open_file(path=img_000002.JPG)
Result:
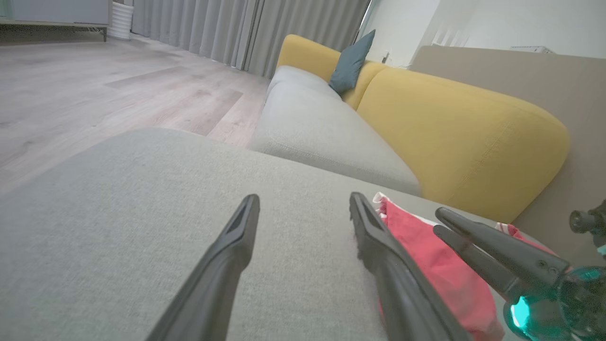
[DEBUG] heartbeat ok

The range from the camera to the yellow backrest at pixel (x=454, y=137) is 74.2 centimeters.
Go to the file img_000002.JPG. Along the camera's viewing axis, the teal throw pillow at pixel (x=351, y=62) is 179.6 centimeters out.
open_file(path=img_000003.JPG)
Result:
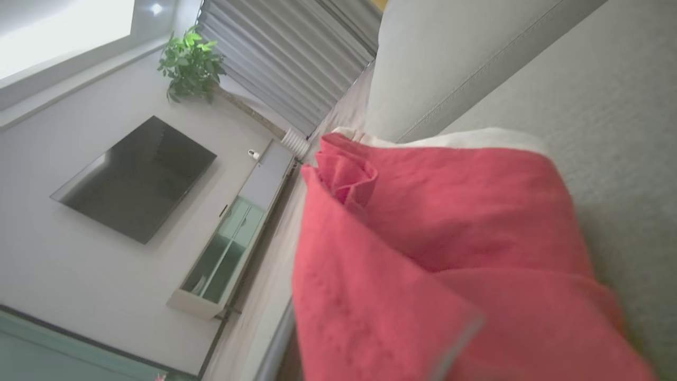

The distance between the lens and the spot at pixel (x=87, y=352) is 166.6 centimeters.
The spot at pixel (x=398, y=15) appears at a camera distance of 112.6 centimeters.
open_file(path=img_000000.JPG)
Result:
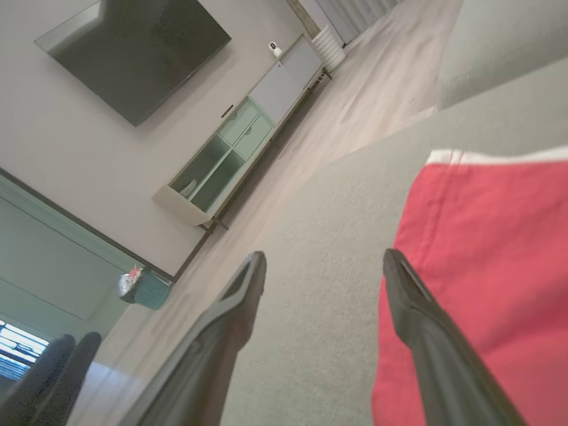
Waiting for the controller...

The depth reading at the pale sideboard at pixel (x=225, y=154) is 229.9 centimeters.
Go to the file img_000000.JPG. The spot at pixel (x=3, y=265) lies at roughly 203.1 centimeters from the camera.
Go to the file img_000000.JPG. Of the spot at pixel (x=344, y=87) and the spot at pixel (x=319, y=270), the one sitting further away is the spot at pixel (x=344, y=87).
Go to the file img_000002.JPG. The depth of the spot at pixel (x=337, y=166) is 67.2 centimeters.
